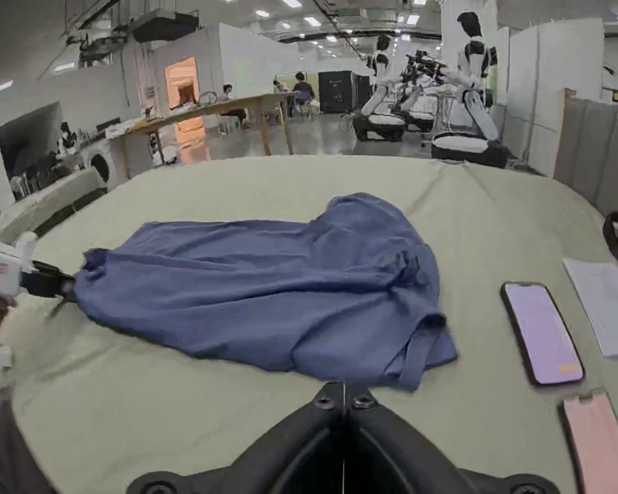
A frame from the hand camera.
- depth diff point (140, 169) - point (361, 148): -681 mm
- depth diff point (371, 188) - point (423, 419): 470 mm
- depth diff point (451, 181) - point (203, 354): 412 mm
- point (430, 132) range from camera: 4024 mm
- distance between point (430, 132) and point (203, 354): 4809 mm
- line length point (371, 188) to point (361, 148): 2865 mm
